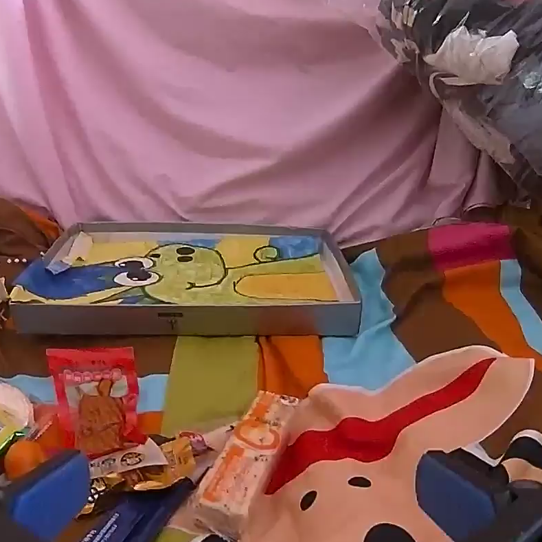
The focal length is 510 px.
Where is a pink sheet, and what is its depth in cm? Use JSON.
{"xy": [180, 61], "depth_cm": 64.4}
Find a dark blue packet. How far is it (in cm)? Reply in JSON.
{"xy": [121, 532], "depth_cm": 27.9}
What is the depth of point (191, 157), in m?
0.665
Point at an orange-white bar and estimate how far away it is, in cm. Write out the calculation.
Position in the image: (245, 466)
Opposite edges: (222, 448), (268, 472)
Size in pixels = √((268 - 222)² + (472 - 448)²) = 52 px
Actual size ≈ 3.5 cm
Distance from the camera = focal length × actual size / size in pixels = 510 × 3.5 / 52 = 34.3 cm
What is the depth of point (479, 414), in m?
0.310
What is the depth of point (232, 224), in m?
0.679
